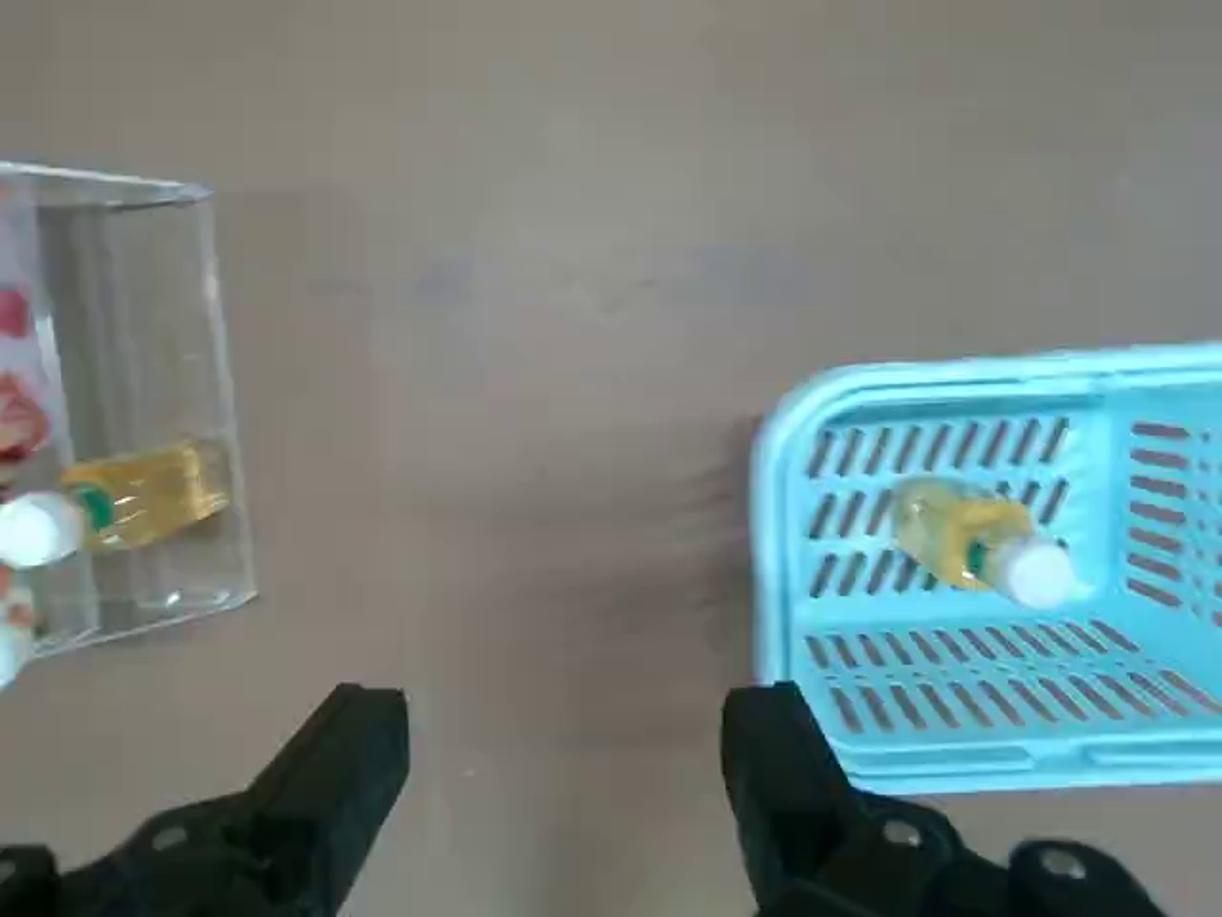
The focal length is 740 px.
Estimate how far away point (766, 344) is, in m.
0.549
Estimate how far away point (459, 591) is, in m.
0.582
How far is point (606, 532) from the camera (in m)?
0.573
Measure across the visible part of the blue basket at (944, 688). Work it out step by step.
Actual size ≈ 23.3 cm
Opposite edges: (984, 359), (997, 787)
Size in the image = sqrt((997 - 984)^2 + (787 - 359)^2) = 428 px
